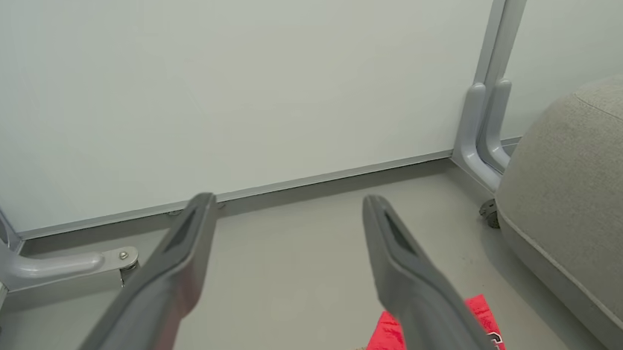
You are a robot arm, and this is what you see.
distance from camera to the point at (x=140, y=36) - 537 mm
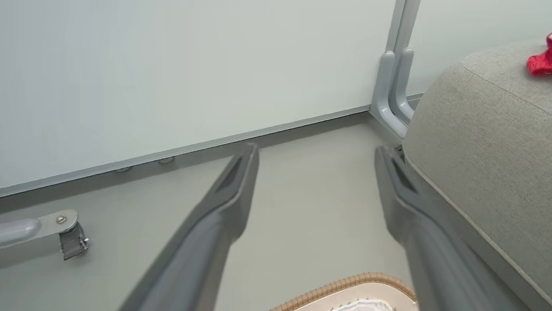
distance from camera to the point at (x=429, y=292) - 62 mm
